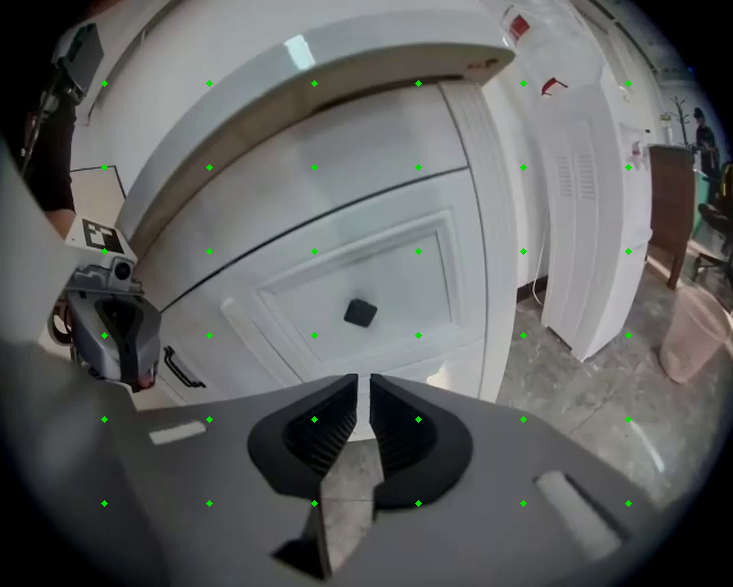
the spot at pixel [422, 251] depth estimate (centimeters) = 17.4
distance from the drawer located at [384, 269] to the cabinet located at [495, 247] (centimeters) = 13.3
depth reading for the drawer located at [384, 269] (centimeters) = 18.4
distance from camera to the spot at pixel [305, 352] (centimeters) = 23.3
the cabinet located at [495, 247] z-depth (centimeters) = 16.7
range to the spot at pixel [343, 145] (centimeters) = 12.8
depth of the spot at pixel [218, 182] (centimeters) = 13.3
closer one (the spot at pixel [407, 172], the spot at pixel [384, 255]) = spot at pixel [407, 172]
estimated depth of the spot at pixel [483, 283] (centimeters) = 18.7
